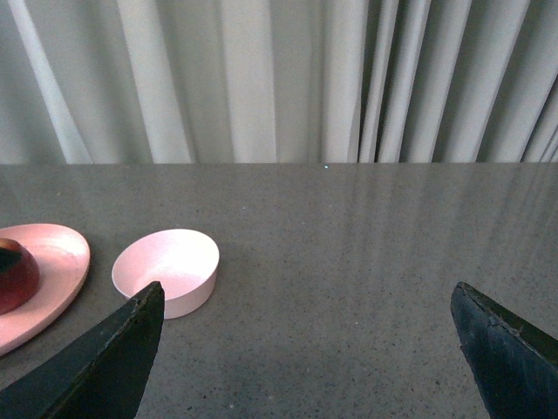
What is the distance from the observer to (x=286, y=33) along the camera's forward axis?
23.08 inches

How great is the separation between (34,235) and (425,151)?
0.690 meters

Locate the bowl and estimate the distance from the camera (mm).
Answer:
(167, 269), 443 mm

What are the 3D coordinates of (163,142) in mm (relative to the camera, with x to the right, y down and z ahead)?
(-236, -145, 707)

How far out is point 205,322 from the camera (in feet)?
1.233

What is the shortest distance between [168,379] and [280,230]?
257 mm

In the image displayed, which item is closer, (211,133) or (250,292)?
(250,292)

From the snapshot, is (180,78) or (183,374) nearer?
(183,374)

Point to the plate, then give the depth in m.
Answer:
(52,271), 0.439 m

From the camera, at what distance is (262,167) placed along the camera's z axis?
0.710 meters

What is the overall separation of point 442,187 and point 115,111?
0.649 metres

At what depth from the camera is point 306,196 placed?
60.3 centimetres

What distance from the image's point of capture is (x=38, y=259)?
457mm

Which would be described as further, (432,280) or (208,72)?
(208,72)

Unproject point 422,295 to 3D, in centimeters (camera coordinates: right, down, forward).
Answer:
(16.9, 9.6, 40.8)

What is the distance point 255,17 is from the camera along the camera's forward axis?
0.570 meters

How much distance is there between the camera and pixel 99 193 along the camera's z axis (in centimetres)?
61.9

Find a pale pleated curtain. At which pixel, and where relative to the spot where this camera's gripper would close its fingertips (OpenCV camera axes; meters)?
(279, 78), offset (-0.008, -0.266, 0.526)

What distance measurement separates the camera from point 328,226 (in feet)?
1.732

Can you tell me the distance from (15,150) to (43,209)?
0.252 metres
